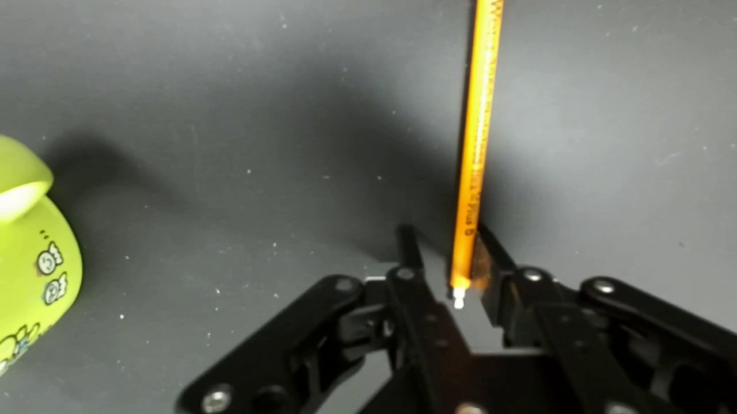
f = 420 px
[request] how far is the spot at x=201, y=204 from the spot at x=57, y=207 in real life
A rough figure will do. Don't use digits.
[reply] six centimetres
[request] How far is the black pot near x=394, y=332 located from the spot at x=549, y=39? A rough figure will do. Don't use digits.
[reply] no black pot visible
